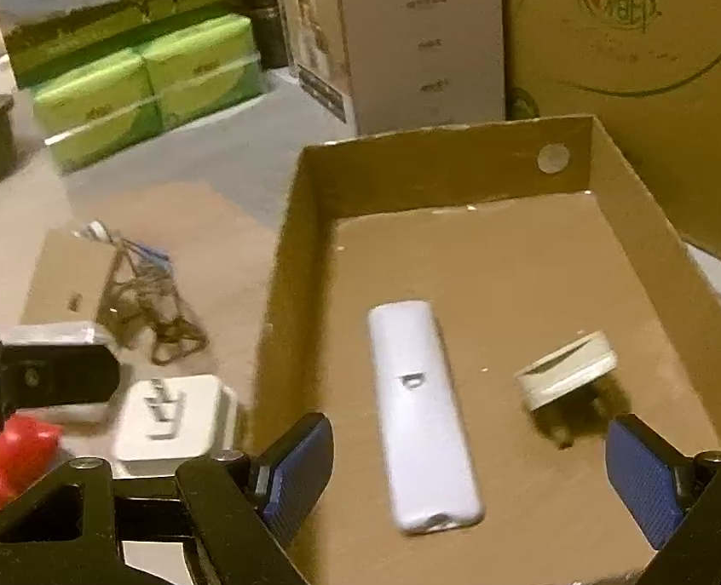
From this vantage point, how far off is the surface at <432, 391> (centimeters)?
31.7cm
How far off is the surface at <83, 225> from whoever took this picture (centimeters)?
55.0cm
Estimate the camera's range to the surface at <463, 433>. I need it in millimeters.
300mm
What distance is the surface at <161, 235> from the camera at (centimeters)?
51.2cm
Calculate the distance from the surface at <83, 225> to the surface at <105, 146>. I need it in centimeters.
14.6cm
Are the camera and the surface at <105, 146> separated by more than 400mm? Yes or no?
Yes
